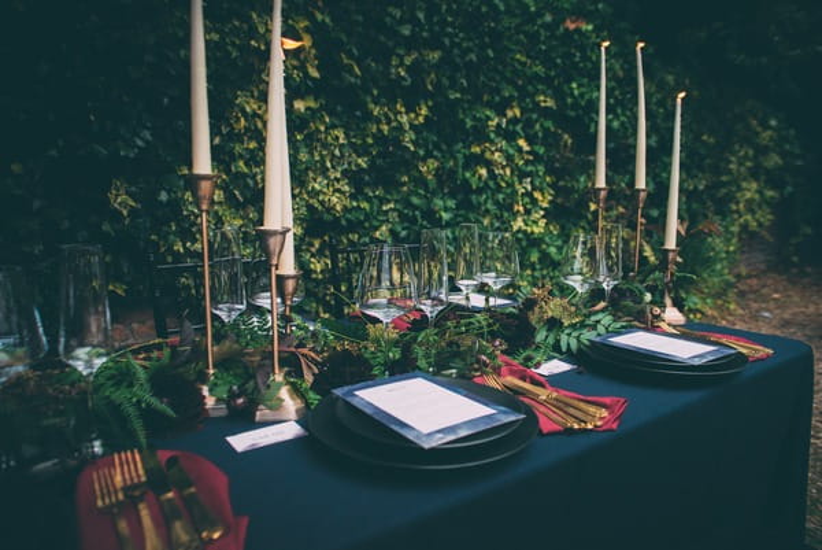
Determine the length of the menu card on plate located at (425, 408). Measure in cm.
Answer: 21.8 cm
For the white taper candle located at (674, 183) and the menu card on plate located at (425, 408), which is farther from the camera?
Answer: the white taper candle
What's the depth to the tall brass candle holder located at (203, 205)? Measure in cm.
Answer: 81.6 cm
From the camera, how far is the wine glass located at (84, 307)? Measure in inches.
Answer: 27.8 in
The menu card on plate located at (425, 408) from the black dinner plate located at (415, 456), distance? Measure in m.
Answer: 0.080 m
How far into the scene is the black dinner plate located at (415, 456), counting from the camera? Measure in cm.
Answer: 67.6 cm
